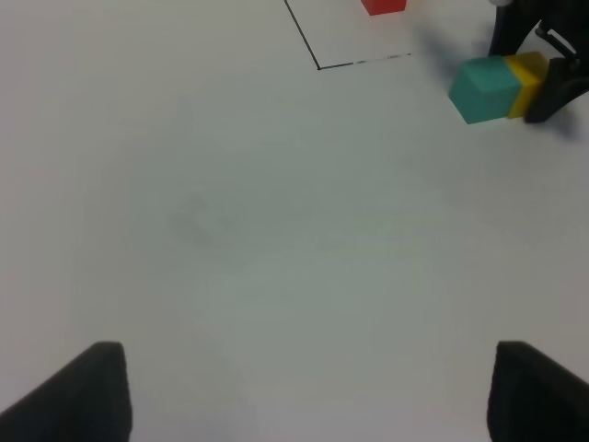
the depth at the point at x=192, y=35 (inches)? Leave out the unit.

19

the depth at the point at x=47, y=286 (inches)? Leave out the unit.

14

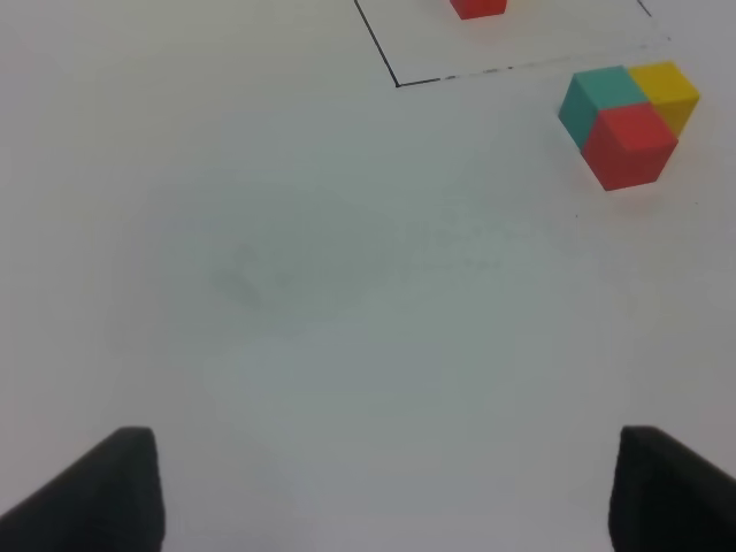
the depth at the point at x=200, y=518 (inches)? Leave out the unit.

12

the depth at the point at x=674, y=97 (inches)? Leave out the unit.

17

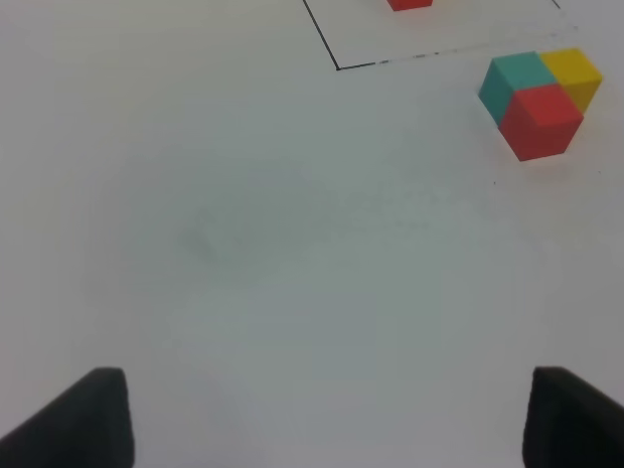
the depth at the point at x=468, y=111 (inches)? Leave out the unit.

18

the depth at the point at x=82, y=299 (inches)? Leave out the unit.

14

